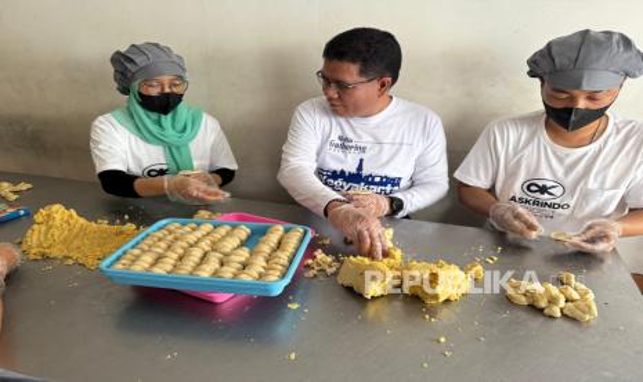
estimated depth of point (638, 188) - 177 cm.
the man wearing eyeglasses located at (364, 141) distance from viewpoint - 196 cm.
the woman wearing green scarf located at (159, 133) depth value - 201 cm.
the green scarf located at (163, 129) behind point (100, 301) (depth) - 62 cm.
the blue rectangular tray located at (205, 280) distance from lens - 132 cm.
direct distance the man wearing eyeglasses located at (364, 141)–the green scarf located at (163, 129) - 62 cm.
